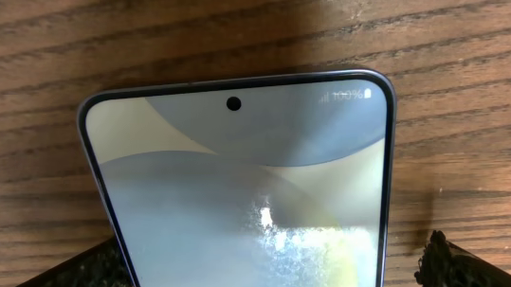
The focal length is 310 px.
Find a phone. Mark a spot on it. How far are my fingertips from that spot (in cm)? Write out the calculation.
Where the fingertips would meet: pixel (279, 253), depth ≈ 9.5 cm
Phone: pixel (240, 163), depth ≈ 7.9 cm
Forward = object depth - fingertip depth = 7.9 - 9.5 = -1.6 cm
Right of the fingertips ≈ -1.0 cm
Down from the fingertips ≈ -2.9 cm
Total distance = √(forward² + right² + down²) = √((-1.6)² + (-1.0)² + (-2.9)²) = 3.5 cm
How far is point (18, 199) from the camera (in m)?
0.088
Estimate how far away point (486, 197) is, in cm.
9.5
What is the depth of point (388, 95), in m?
0.077
